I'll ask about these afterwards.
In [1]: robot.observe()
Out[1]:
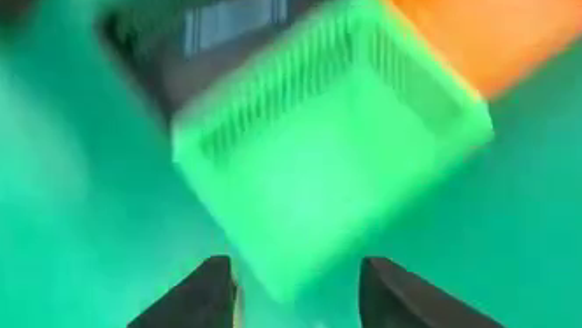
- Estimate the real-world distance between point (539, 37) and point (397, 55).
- 0.101 metres
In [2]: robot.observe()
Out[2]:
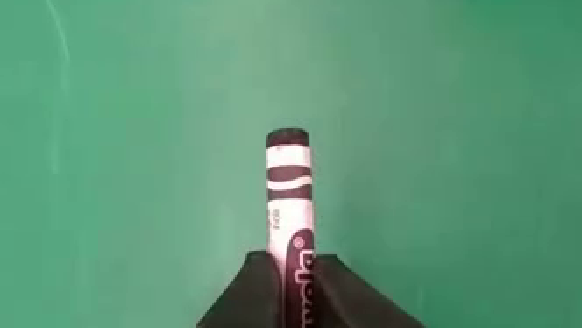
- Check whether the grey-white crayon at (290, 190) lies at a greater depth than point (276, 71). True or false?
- false
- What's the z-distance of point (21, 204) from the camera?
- 0.175 metres
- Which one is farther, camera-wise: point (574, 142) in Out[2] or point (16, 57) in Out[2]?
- point (16, 57) in Out[2]
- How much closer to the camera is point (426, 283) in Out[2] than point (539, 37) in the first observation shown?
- 0.240 metres
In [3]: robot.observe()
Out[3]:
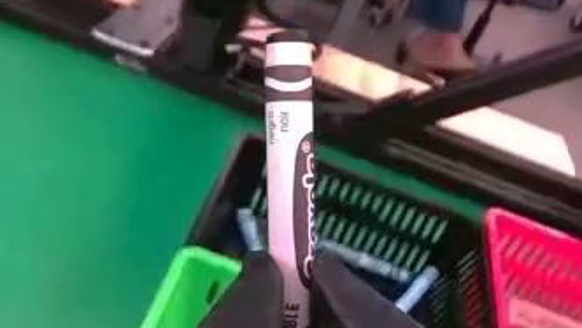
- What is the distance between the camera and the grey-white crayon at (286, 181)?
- 0.107 metres
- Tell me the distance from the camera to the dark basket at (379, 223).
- 0.341 metres
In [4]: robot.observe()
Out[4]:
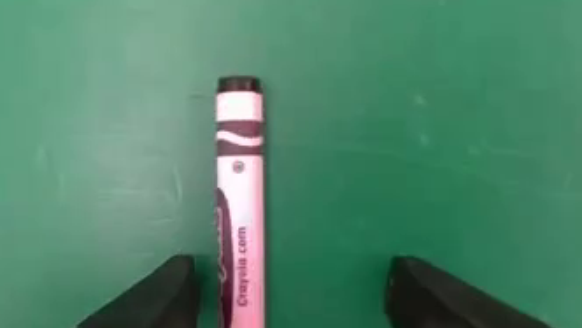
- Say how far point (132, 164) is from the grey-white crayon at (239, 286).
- 0.033 metres
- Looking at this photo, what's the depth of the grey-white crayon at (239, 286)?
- 0.107 metres
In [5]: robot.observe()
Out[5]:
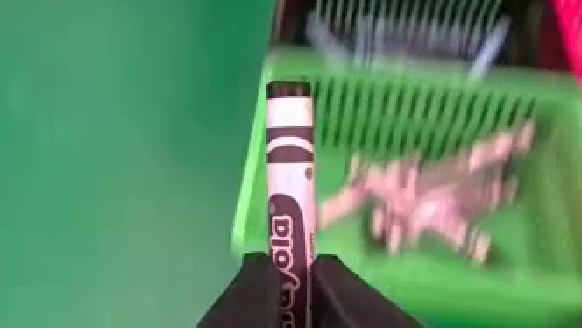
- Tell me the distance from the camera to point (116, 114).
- 0.329 metres
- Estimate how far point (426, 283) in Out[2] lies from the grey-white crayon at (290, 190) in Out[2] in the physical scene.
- 0.069 metres
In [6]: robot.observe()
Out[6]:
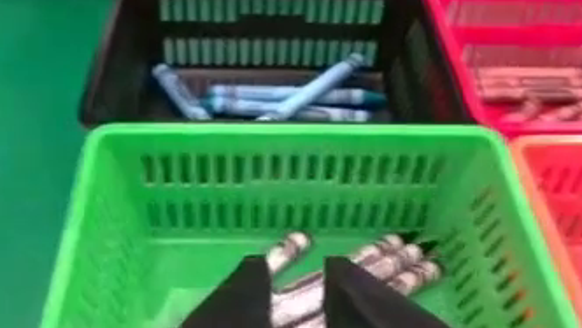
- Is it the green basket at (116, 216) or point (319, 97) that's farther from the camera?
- point (319, 97)
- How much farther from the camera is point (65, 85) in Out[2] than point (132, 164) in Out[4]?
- 0.068 metres
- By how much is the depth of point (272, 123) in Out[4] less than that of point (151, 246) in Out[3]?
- 0.199 metres
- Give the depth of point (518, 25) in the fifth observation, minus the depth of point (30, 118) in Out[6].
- 0.074 metres
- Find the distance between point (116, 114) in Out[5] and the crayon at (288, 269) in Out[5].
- 0.259 metres
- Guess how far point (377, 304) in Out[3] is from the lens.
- 0.084 metres
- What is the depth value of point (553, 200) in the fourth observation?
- 0.118 metres
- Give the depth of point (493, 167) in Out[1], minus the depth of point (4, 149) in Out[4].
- 0.268 metres
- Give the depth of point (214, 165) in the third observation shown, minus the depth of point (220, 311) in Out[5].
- 0.306 metres
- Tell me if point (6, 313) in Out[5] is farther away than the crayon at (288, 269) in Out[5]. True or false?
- true
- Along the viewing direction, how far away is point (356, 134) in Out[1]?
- 0.391 metres
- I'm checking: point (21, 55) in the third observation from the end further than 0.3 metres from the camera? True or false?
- false
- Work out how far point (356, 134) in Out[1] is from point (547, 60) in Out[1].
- 0.138 metres
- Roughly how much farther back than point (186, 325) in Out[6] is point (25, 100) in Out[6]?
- 0.218 metres
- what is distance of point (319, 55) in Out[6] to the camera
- 0.305 metres
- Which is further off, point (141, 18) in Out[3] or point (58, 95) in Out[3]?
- point (141, 18) in Out[3]
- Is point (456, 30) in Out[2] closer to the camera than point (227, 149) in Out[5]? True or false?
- true
